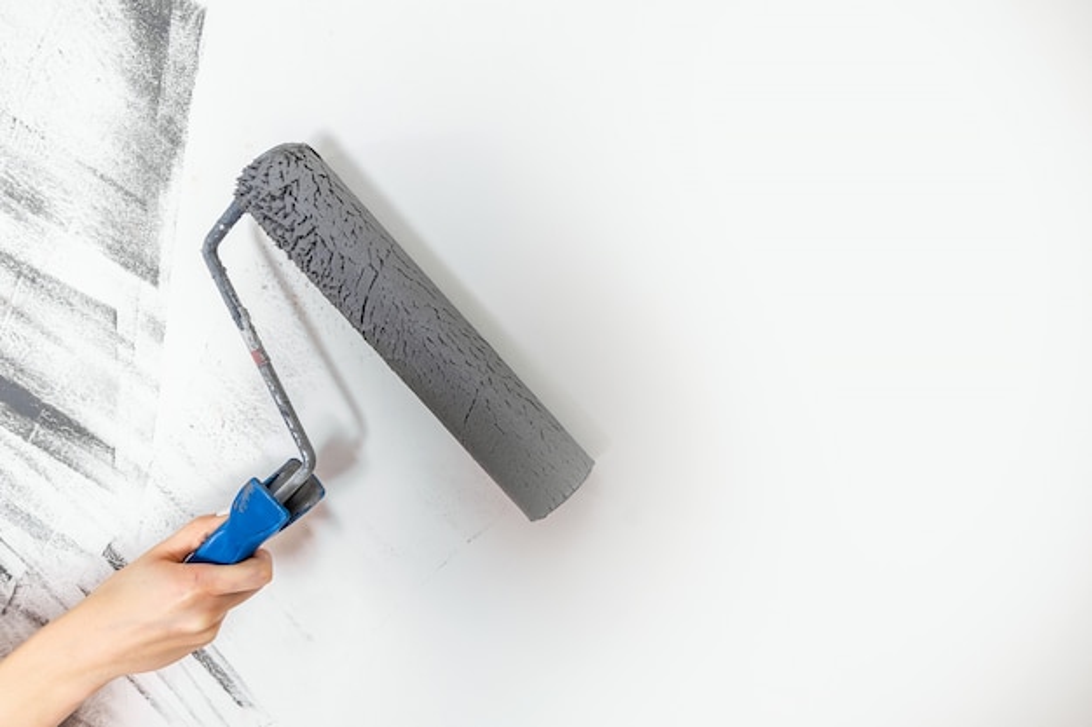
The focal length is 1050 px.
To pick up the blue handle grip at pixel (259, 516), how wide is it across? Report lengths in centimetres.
3.1
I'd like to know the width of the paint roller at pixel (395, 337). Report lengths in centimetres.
24.8
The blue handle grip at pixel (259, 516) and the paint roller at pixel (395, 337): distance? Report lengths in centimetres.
12.9
